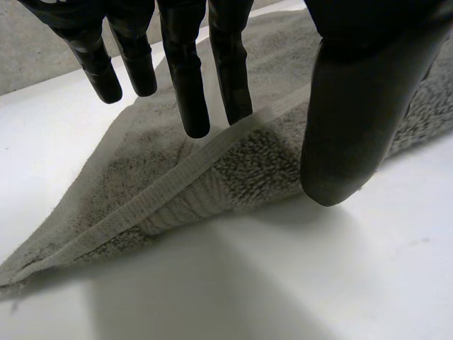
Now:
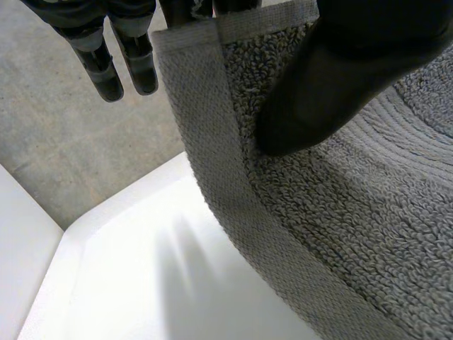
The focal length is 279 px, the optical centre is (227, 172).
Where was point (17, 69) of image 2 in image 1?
out of view
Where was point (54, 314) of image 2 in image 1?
out of view
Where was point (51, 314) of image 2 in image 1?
out of view
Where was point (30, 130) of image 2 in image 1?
out of view
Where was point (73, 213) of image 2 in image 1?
out of view
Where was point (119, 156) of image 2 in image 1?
out of view
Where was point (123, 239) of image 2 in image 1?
out of view
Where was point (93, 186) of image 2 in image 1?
out of view
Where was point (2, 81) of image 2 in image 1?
out of view
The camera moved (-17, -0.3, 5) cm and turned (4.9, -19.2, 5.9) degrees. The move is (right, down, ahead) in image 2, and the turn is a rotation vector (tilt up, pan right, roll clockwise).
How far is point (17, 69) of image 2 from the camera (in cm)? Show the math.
Same point in image 1: out of view, so can't triangulate
Depth by eye: about 46.9 cm
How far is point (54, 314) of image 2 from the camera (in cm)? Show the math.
Same point in image 1: out of view, so can't triangulate
Depth by eye: about 31.5 cm
